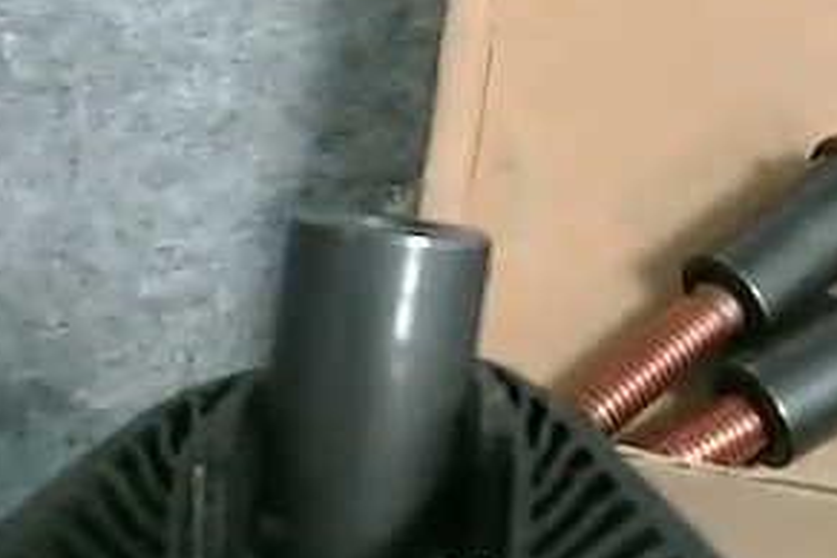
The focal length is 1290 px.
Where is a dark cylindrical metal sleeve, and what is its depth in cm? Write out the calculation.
Location: (363, 398)
Edges: (254, 410), (462, 443)
Size in pixels = sqrt((462 - 254)^2 + (443 - 410)^2) = 211 px
True size: about 1.8 cm
Distance from the camera = focal length * true size / size in pixels = 1290 * 1.8 / 211 = 11.0 cm
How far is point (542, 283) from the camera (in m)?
0.21
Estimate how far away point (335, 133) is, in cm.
22.3
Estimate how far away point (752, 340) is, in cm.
19.4
